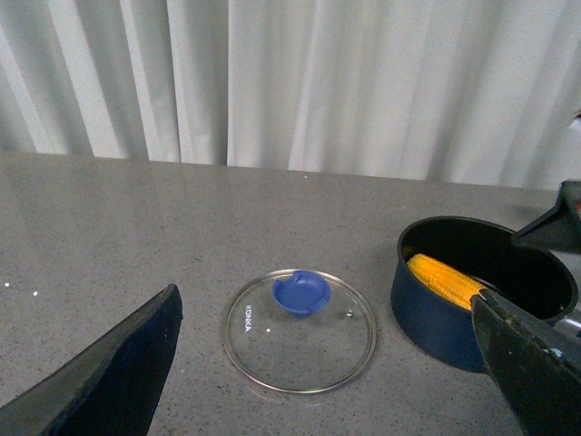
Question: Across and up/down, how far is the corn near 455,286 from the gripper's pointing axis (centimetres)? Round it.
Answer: Right: 17 cm; down: 18 cm

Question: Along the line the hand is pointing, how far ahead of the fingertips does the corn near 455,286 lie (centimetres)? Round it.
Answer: About 22 cm

